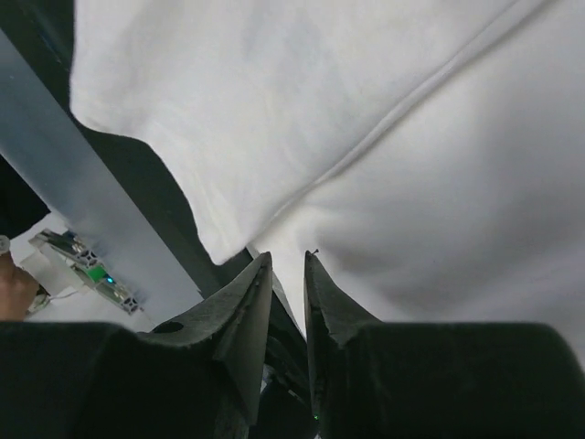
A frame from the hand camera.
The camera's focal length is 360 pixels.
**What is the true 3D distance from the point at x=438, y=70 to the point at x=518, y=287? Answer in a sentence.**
I get 74 millimetres.

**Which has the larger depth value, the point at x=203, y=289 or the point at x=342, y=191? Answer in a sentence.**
The point at x=203, y=289 is the farther one.

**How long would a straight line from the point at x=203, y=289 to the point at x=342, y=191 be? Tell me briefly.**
Around 235 millimetres, point to point.

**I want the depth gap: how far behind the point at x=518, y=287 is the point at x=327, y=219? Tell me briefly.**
Roughly 40 millimetres farther from the camera.

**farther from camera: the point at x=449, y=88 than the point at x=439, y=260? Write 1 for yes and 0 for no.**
0

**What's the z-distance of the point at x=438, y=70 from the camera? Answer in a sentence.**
The point at x=438, y=70 sits about 89 millimetres away.

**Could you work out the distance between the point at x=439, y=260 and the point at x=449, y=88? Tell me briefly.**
Straight line: 64 millimetres.

